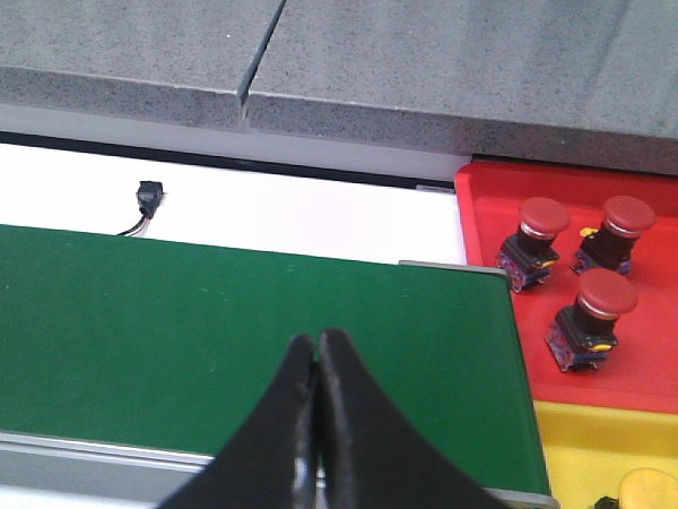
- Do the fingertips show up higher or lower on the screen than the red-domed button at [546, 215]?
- lower
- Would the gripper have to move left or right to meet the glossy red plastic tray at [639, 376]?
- right
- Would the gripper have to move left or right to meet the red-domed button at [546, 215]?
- right
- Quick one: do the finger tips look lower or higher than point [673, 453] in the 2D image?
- higher
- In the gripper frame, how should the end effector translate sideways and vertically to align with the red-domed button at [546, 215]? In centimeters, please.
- 17.2 centimeters to the right / 7.2 centimeters down
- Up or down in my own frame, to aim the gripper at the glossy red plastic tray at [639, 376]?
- down
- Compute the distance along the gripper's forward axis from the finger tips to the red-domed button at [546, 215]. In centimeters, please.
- approx. 30.5 centimeters
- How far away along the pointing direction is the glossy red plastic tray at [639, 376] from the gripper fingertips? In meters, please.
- approx. 0.251 meters
